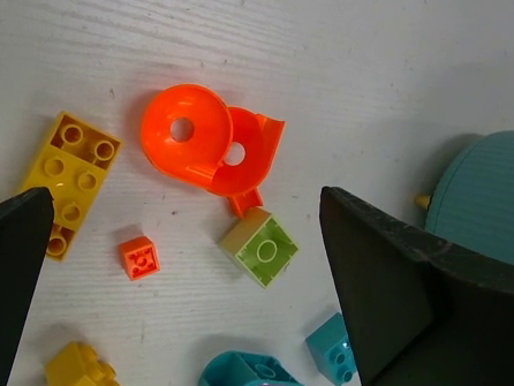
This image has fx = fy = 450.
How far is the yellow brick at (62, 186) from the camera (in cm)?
20.0
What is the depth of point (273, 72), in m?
0.263
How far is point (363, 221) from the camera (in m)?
0.111
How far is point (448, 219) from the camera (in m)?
0.297
